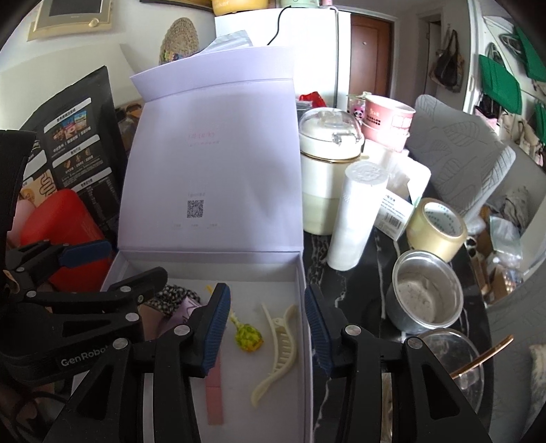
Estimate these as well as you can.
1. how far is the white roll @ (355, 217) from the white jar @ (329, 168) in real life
6.1 cm or so.
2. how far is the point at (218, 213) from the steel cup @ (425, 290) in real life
26.8 cm or so.
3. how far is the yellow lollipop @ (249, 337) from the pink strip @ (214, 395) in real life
6.8 cm or so.
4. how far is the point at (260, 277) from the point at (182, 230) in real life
10.1 cm or so.
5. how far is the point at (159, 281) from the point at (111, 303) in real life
5.5 cm or so.
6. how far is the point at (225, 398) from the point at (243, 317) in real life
9.2 cm or so.
